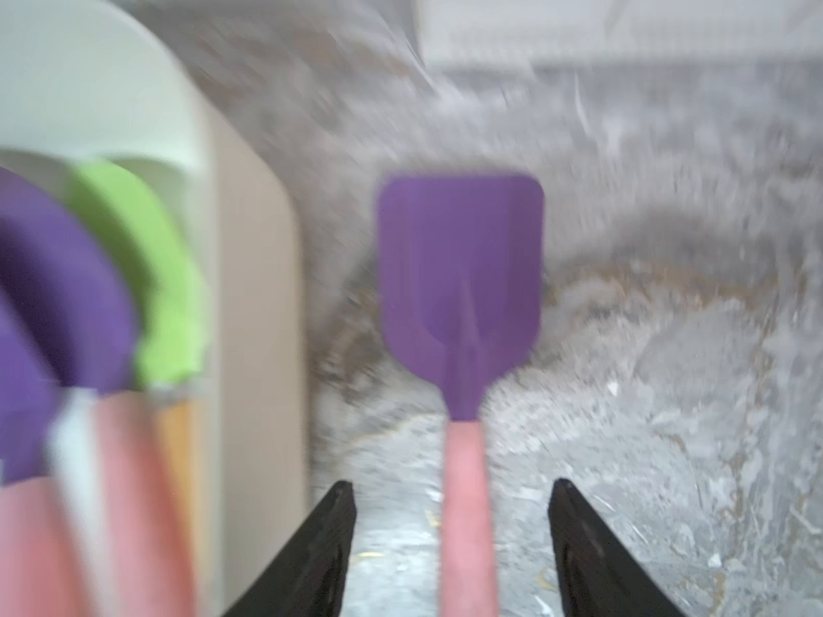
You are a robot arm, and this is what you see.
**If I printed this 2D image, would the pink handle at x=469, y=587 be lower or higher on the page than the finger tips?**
lower

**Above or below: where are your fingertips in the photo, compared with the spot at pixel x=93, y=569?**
above

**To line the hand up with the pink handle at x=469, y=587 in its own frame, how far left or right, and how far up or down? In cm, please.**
0.3 centimetres right, 7.4 centimetres down

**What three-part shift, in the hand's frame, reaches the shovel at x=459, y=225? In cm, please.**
0.2 centimetres left, 4.8 centimetres up, 9.4 centimetres forward

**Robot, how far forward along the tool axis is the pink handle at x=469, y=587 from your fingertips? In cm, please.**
1.7 centimetres

